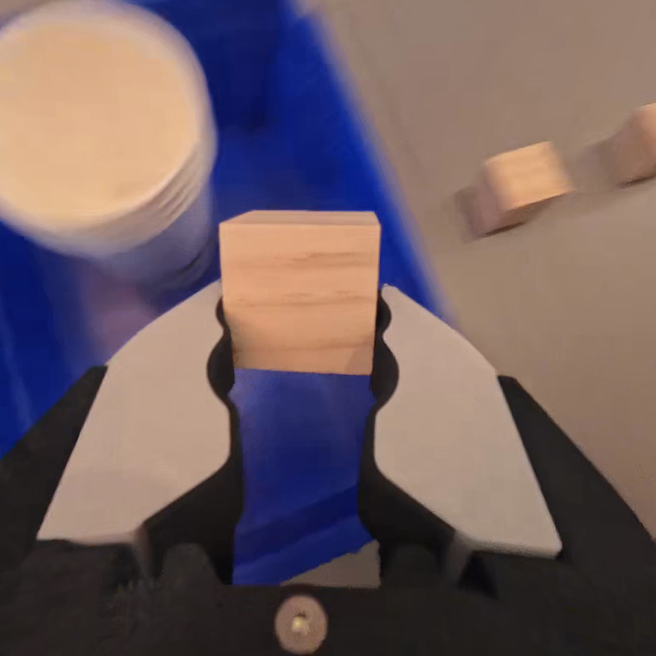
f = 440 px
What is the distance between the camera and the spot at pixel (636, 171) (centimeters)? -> 33 cm
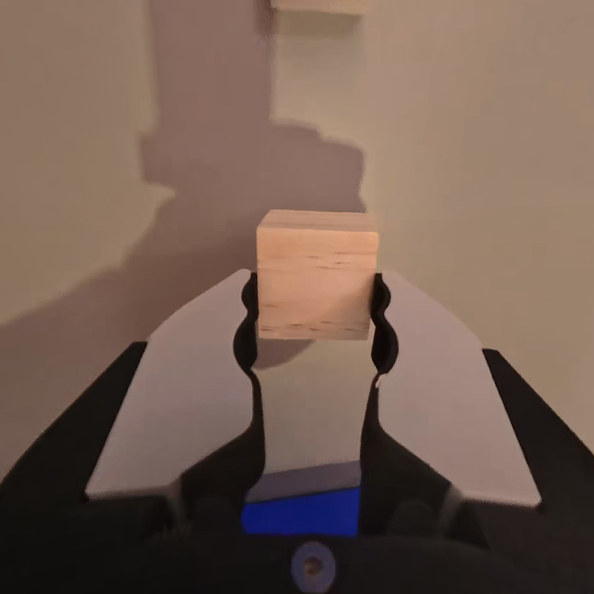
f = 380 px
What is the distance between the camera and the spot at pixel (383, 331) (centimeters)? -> 10 cm
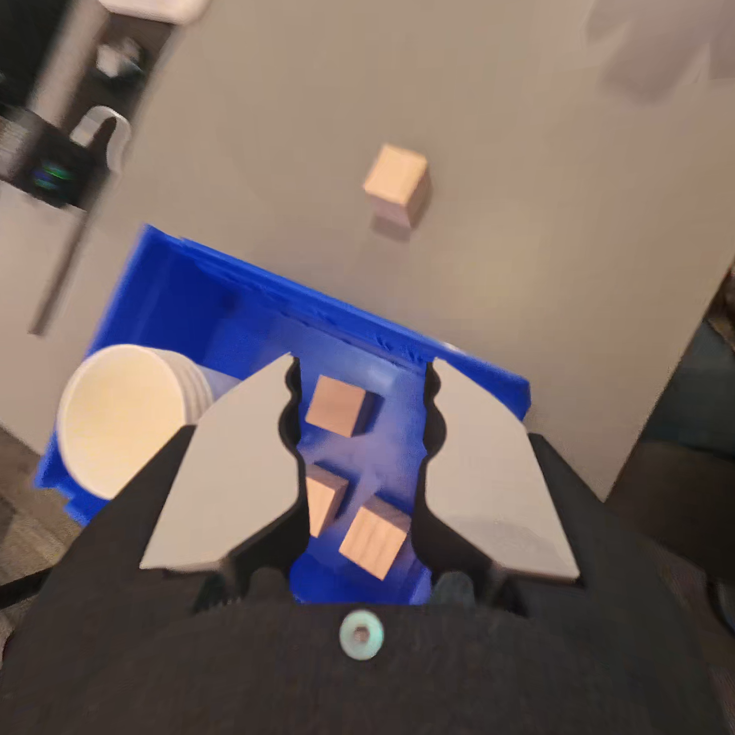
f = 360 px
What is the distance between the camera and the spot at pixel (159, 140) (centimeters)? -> 41 cm
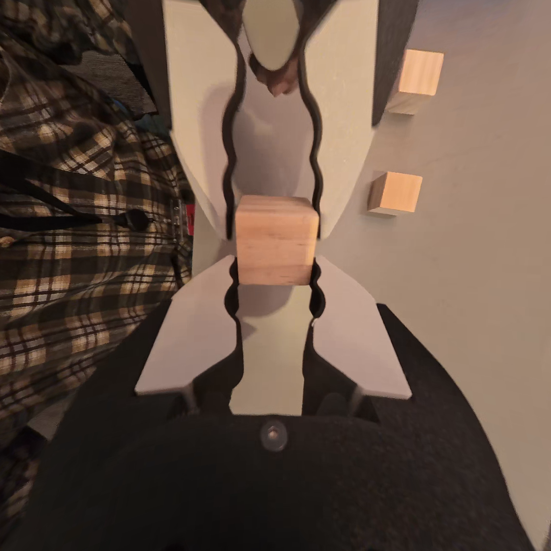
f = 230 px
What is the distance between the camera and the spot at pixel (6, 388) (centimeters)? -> 24 cm
